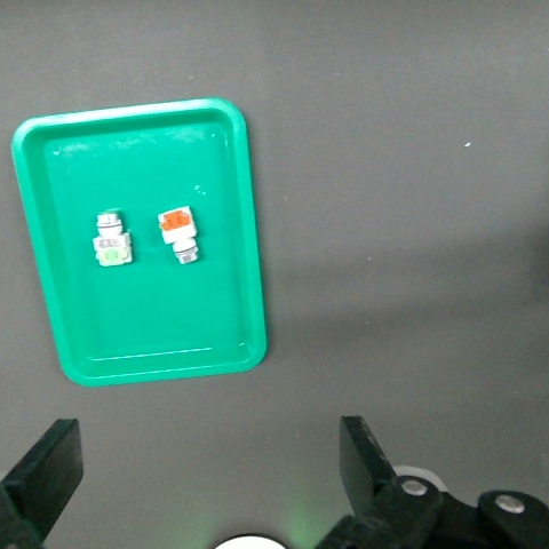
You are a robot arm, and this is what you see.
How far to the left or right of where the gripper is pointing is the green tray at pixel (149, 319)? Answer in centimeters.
10.8cm to the left
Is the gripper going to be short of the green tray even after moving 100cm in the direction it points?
no
